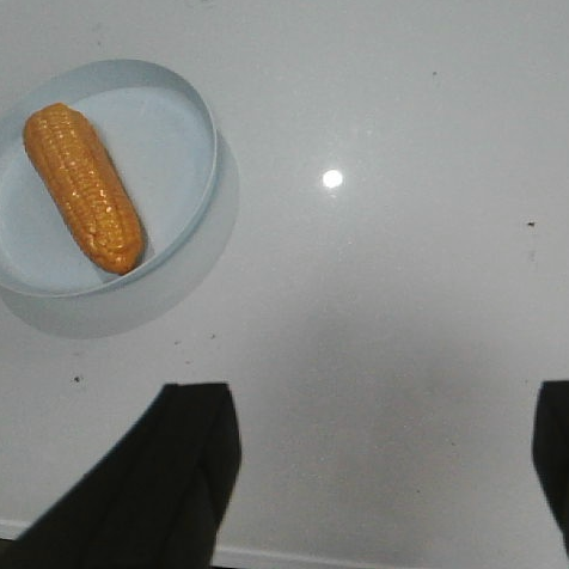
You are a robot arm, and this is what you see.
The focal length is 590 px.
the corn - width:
4.1cm
